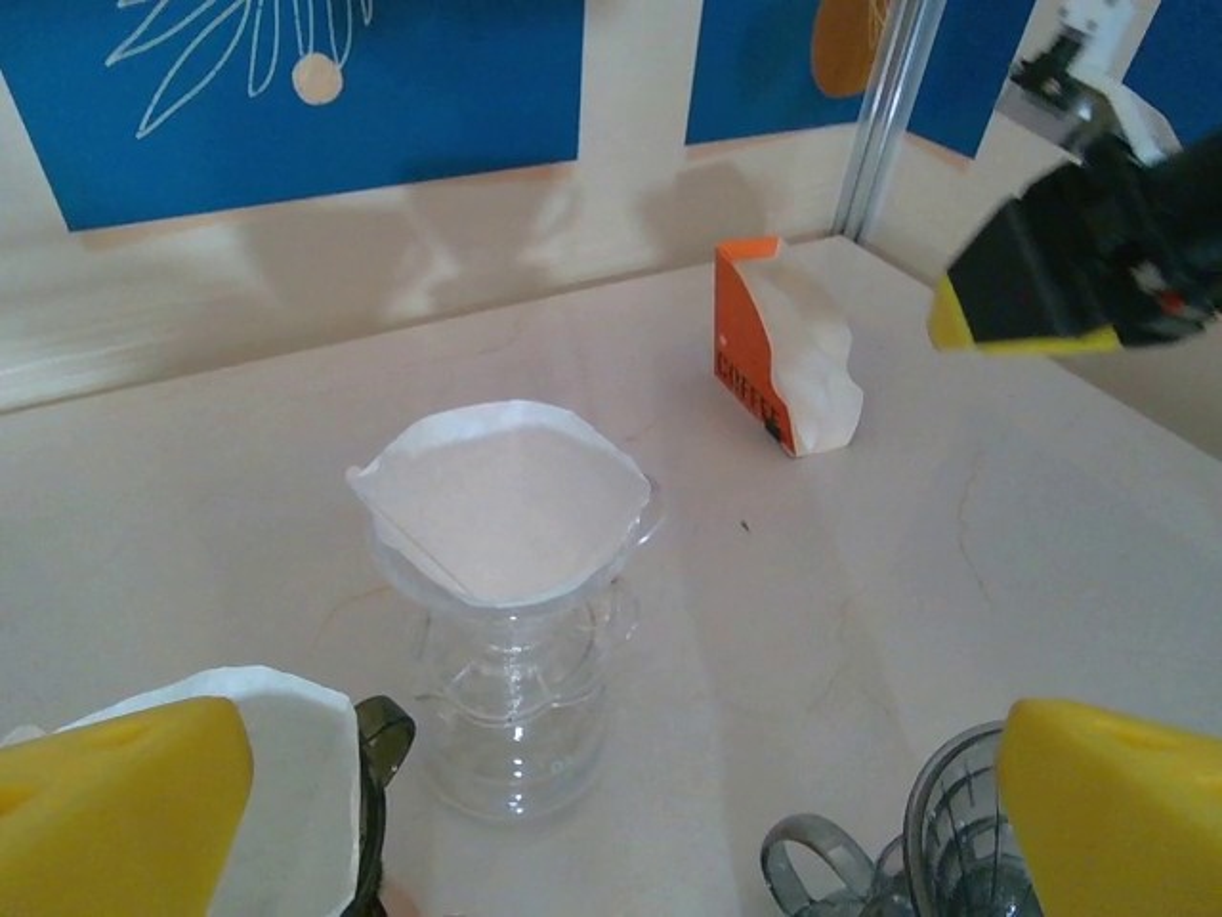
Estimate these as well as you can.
Question: Suppose the orange-and-white filter pack at pixel (783, 373) is to be moved into the white paper coffee filter at pixel (506, 516)'s column of the photo. Is the needed shift toward the left?
Answer: Yes

Question: If you reflected this image in a mirror held along its side edge, would the reflection show the orange-and-white filter pack at pixel (783, 373) to the left or right of the white paper coffee filter at pixel (506, 516)?
Answer: Left

Question: If they were exactly equal in size, which would fill more of the frame: the white paper coffee filter at pixel (506, 516) or the orange-and-white filter pack at pixel (783, 373)?
Answer: The white paper coffee filter

Question: Does reaching the orange-and-white filter pack at pixel (783, 373) with the camera take a longer move than reaching the white paper coffee filter at pixel (506, 516)?
Answer: Yes

